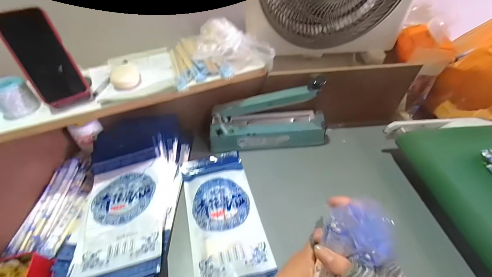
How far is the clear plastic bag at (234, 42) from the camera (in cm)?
50.7
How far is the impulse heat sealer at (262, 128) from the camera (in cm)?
56.1
